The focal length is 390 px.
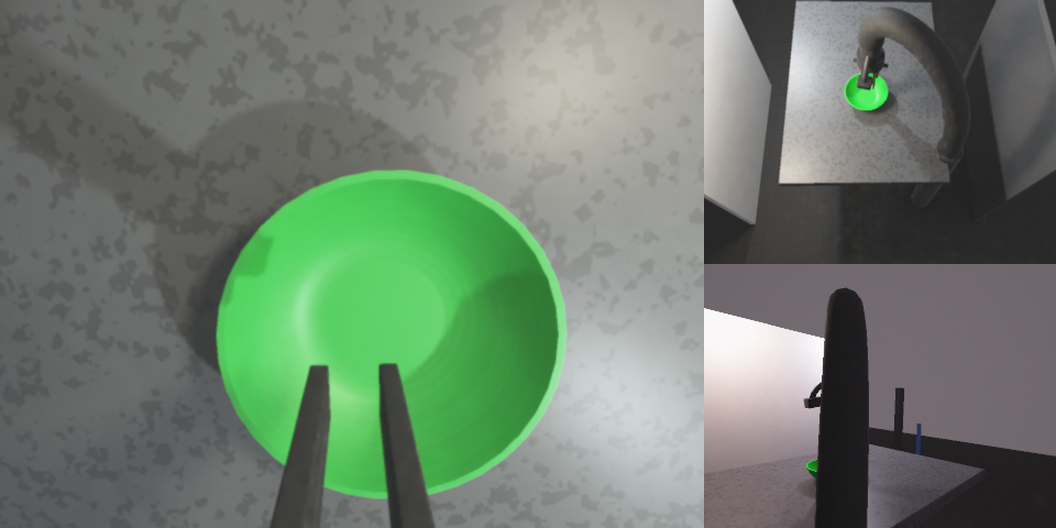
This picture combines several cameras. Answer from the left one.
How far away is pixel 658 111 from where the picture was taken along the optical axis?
0.176 meters

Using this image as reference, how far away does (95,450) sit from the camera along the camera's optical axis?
0.216m

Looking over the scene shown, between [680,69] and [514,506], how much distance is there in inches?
9.16

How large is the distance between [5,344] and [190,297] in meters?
0.103

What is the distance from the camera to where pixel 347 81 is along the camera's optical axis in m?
0.176

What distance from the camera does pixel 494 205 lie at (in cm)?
14.7

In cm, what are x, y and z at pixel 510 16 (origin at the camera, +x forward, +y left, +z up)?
(17.0, -6.9, 10.8)

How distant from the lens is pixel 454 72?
175 mm

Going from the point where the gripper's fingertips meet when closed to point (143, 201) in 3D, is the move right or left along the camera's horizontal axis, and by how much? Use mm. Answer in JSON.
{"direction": "left", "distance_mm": 101}

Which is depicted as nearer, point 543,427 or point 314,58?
point 314,58

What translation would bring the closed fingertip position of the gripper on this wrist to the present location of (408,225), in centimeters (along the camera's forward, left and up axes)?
(5.1, -2.5, 5.8)

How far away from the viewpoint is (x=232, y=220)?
190mm

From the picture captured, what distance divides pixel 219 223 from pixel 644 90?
0.204 m

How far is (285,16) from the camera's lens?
0.562 feet

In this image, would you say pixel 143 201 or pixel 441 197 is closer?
pixel 441 197

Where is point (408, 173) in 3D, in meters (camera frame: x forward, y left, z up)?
(0.145, -0.021, 0.034)

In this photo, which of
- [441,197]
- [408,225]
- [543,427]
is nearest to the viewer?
[441,197]

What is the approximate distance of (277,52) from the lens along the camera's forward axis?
0.572 ft

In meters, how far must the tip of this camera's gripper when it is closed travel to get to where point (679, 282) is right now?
0.176

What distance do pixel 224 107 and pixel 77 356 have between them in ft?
0.492

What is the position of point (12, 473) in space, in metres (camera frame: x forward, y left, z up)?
(0.220, 0.191, -0.118)

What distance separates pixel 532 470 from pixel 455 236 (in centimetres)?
14.2

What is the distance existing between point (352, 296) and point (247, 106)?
101 mm

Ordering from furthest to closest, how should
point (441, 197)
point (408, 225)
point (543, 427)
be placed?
point (543, 427)
point (408, 225)
point (441, 197)

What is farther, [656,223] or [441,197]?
[656,223]

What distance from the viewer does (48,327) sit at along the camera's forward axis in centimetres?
20.2

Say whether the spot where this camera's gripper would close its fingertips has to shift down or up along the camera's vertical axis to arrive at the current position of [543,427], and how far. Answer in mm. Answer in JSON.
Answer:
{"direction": "down", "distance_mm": 47}
